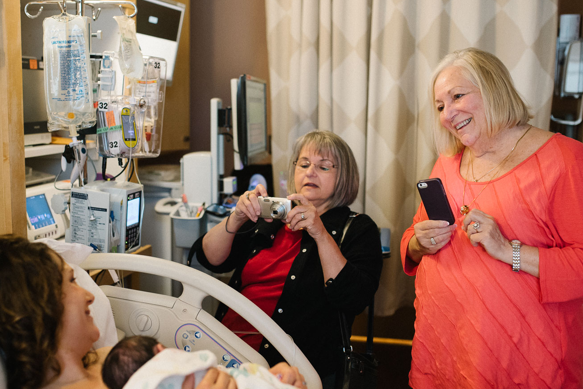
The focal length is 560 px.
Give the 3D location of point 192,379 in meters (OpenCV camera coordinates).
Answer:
(-0.20, 0.38, 1.14)

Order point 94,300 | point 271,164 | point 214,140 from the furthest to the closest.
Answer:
point 271,164, point 214,140, point 94,300

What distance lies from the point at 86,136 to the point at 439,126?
1406mm

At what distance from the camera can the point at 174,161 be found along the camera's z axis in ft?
12.6

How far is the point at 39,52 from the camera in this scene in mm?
2287

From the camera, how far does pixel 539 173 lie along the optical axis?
151 centimetres

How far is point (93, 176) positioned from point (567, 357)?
1.89 m

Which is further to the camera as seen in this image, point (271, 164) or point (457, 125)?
point (271, 164)

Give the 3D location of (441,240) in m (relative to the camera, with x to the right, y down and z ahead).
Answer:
(0.42, 0.13, 1.61)

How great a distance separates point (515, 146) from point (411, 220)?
1477 millimetres

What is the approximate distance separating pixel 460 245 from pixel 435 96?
44 centimetres

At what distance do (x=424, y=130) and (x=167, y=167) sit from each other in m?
1.40

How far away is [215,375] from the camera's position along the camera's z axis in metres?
1.16

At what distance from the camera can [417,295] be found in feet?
5.83

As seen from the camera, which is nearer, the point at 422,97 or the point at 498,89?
the point at 498,89

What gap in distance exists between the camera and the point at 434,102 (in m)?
1.72

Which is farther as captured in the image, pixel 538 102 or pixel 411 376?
pixel 538 102

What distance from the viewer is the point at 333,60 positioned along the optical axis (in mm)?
2962

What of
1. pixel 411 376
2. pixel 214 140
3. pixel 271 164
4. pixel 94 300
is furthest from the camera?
pixel 271 164

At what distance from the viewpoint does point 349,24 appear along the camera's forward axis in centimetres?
294

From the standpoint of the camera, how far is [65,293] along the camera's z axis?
124 centimetres

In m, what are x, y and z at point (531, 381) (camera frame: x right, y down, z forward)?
(0.63, 0.49, 1.53)

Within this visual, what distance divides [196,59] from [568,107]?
2206 mm
